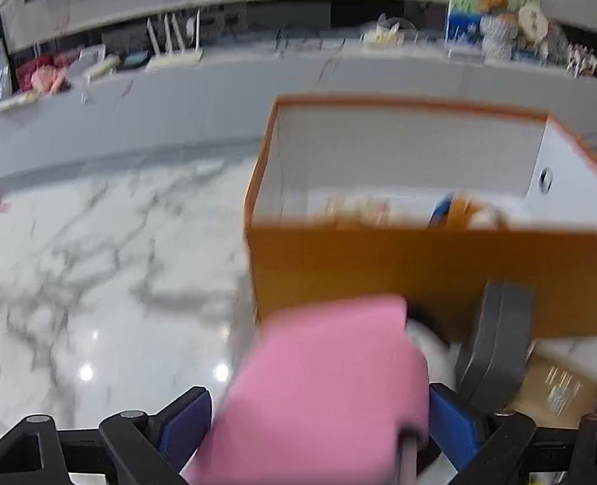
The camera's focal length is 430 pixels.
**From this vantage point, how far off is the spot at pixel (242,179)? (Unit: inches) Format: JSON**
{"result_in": 20.5}

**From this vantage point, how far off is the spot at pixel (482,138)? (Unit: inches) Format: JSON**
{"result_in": 16.6}

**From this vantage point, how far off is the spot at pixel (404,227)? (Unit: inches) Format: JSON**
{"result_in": 9.6}

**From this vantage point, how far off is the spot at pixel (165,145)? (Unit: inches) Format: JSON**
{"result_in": 60.2}

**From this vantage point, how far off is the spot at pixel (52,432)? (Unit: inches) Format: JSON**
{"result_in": 3.1}

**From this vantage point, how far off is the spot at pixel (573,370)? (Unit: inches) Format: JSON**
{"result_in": 9.3}

